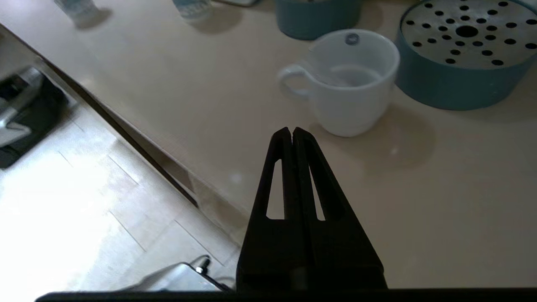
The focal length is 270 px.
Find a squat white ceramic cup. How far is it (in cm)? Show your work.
Location: (357, 55)
Endpoints: (313, 112), (382, 36)
Size in pixels = √((382 − 313)² + (112 − 36)²) = 103 px
Real size ≈ 8.6 cm
Depth = focal length × real size ÷ size in pixels = 270 × 8.6 ÷ 103 = 22.5 cm
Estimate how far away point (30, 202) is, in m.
1.50
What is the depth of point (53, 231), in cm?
136.2
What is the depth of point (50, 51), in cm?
53.8
